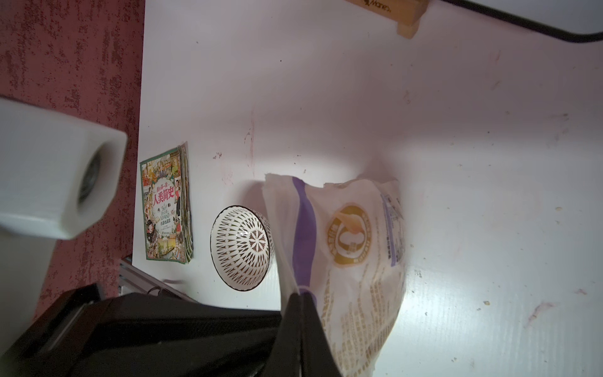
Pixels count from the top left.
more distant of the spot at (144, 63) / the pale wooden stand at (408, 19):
the spot at (144, 63)
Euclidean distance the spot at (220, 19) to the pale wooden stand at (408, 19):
361 mm
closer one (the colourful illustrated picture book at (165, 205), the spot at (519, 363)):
the spot at (519, 363)
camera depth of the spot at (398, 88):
258 mm
